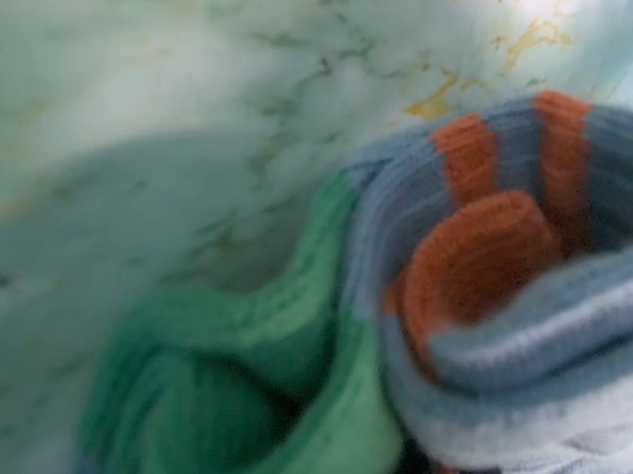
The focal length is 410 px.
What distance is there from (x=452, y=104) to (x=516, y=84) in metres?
0.02

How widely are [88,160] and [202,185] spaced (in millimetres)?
11

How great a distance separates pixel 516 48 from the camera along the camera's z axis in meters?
0.07

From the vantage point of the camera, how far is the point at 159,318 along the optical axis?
0.06 meters

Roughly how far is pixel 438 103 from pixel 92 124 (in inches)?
1.91

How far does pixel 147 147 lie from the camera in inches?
2.04

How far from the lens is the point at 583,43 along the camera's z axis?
85 mm

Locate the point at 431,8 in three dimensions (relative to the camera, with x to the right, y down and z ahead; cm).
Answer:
(1.8, -3.4, 6.2)

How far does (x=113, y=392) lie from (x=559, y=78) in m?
0.10

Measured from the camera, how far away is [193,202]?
5.6 cm

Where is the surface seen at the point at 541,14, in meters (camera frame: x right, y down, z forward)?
(0.046, -0.044, 0.074)

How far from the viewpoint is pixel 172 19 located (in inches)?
1.89

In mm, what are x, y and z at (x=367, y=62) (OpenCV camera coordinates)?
(8, -24, 60)

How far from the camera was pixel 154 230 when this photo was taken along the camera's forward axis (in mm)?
56

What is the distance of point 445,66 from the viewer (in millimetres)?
67

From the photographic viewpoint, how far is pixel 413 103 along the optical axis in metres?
0.07

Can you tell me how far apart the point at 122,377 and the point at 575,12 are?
0.10 metres
